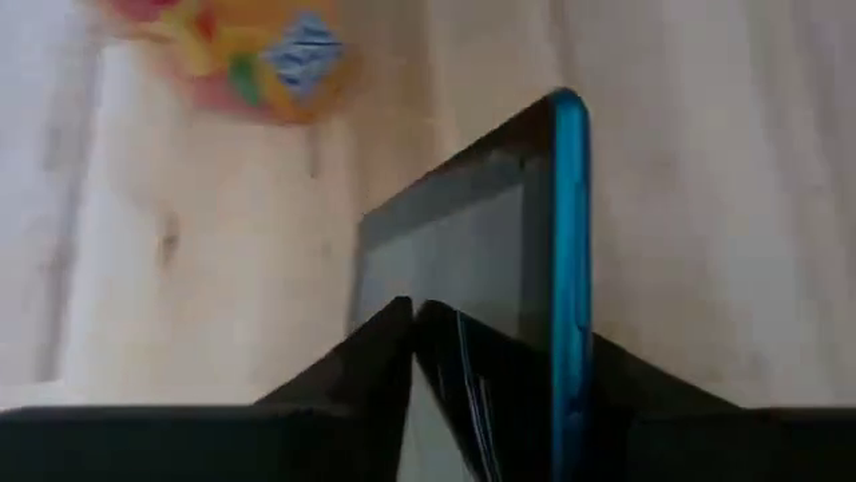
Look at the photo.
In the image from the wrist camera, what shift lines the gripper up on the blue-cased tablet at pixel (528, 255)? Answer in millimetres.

right: 5 mm / up: 31 mm

